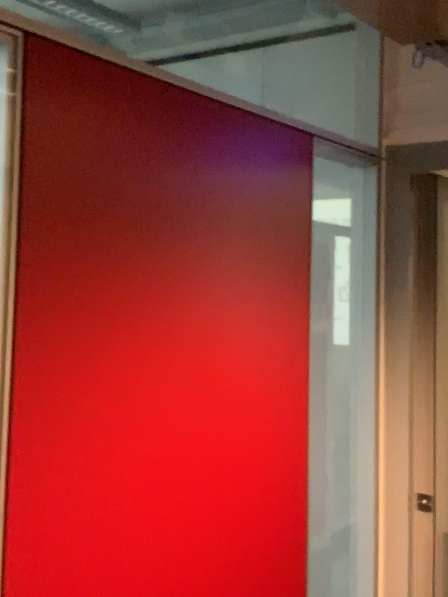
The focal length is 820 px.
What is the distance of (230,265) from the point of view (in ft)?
6.23

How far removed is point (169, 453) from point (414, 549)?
1.26m

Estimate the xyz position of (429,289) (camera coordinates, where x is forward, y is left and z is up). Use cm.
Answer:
(272, -67, 3)

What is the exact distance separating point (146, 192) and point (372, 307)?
1.23m

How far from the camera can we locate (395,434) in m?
2.66

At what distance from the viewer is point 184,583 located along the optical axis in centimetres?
179

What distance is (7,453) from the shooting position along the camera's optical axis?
4.47 feet

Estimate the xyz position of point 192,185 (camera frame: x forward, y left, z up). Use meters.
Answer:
(1.77, 0.07, 0.24)

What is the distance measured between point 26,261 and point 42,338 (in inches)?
5.4

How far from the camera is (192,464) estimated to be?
1803mm

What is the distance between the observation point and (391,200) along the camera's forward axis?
105 inches

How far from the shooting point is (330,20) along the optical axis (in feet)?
9.20

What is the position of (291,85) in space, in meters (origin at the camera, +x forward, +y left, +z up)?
(2.68, -0.22, 0.70)

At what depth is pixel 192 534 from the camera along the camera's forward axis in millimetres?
1808

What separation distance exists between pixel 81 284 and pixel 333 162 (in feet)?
4.22

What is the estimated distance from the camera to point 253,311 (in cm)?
198
